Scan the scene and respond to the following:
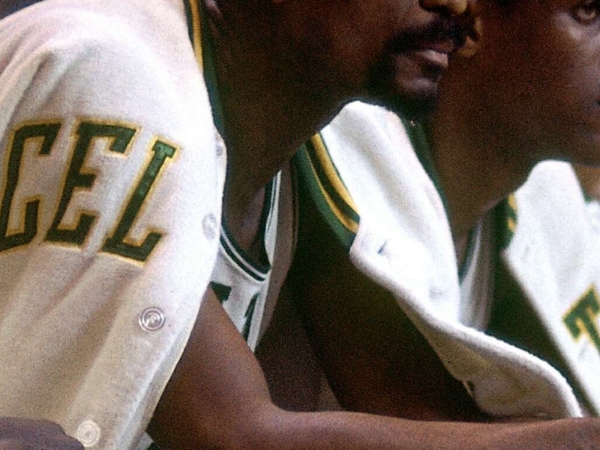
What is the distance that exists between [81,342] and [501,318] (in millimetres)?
1800

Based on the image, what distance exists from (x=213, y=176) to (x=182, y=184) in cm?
13

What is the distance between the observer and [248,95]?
18.0 feet

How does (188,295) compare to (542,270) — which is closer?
(188,295)

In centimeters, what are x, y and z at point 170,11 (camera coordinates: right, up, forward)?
(-18, 30, 548)

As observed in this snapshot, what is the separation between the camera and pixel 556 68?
641 cm

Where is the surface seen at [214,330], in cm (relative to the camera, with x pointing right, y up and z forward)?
(-11, -14, 497)

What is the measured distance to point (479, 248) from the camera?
6641 mm

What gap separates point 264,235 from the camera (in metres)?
5.61

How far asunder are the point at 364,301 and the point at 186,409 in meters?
0.90

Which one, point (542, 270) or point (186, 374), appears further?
point (542, 270)

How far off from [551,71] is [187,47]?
3.96 ft

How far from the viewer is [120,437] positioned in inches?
191

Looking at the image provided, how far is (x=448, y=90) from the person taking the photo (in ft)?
21.4

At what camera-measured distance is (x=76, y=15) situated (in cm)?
522

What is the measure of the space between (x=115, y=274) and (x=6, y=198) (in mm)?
222

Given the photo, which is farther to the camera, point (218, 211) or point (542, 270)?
point (542, 270)

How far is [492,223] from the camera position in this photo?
665 centimetres

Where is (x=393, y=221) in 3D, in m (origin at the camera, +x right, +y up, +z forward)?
(0.14, 0.00, 5.79)

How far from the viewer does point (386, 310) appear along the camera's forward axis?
5.73 metres

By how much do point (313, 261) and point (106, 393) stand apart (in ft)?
3.35
